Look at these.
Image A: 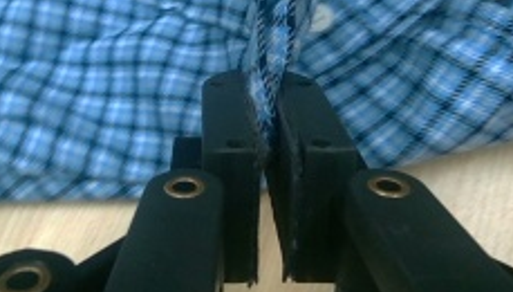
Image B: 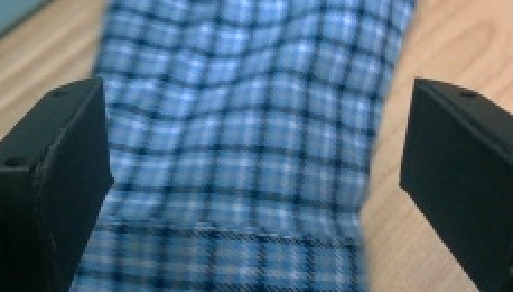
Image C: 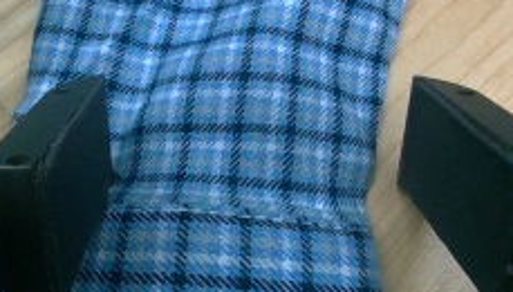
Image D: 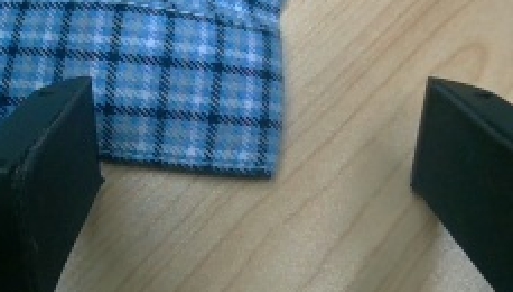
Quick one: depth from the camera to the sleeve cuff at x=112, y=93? 10.2 cm
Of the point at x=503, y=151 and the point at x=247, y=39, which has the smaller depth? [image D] the point at x=503, y=151
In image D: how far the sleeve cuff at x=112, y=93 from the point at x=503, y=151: 7.3 cm
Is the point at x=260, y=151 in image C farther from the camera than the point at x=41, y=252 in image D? yes
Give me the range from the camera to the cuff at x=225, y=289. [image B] 12.1 cm
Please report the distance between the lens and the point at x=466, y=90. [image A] 15.1 cm
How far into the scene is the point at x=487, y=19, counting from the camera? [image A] 15.7 cm
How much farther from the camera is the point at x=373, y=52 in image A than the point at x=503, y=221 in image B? 9.5 cm
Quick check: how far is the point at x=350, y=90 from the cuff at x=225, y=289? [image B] 6.4 cm
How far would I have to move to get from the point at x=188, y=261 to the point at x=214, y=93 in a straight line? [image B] 4.9 cm
